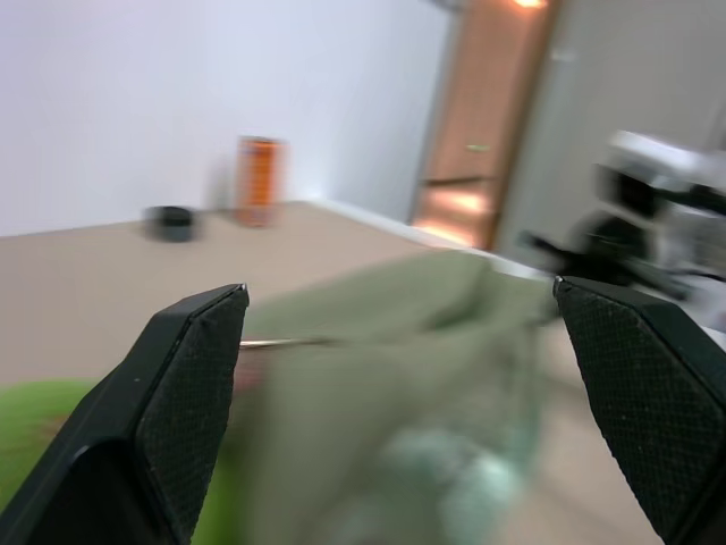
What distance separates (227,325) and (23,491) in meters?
0.043

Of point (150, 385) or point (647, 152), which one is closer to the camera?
point (150, 385)

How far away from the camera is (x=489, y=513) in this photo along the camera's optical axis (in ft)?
0.865

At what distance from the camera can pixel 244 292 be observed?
10.5cm

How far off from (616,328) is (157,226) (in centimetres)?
60.5

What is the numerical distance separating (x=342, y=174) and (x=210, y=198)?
325mm

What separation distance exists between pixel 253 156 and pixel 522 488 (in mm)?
575

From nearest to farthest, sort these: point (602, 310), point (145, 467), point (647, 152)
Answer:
point (145, 467)
point (602, 310)
point (647, 152)

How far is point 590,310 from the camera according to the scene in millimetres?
90

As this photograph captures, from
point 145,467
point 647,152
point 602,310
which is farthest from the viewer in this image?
point 647,152

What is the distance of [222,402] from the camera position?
0.085 m

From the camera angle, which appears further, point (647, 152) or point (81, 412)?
point (647, 152)

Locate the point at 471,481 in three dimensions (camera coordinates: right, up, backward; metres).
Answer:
(0.063, -0.124, -0.263)

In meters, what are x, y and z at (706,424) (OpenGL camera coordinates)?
(0.047, -0.021, -0.060)

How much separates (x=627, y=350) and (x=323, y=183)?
0.895m

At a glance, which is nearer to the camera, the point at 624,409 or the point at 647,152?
the point at 624,409

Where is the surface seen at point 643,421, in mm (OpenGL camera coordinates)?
(45, -24, -71)

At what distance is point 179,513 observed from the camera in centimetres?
6.5

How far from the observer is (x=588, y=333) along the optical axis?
0.089 m

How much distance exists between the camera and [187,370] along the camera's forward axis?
0.069 metres

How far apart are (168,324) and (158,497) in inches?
1.06

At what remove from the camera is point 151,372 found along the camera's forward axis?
6.3 cm

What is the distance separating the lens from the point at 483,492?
0.267 m
